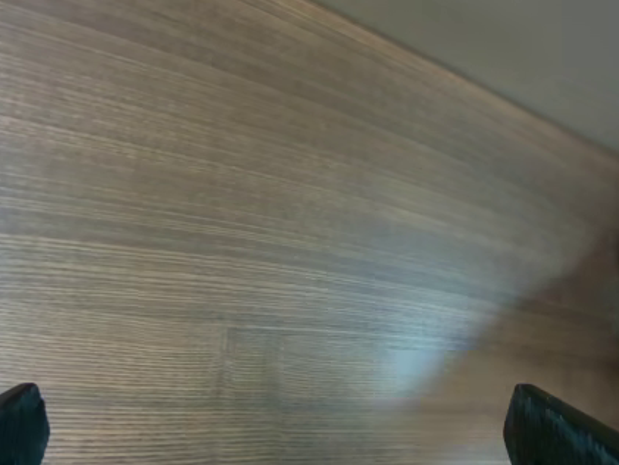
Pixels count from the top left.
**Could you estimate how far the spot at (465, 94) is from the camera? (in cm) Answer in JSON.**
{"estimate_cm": 50.5}

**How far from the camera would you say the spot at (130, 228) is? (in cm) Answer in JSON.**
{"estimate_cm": 28.8}

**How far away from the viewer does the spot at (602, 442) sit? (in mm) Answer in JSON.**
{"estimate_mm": 71}

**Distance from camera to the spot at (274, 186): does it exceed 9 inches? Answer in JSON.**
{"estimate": true}

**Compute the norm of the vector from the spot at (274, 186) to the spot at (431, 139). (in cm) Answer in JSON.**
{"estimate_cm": 18.6}

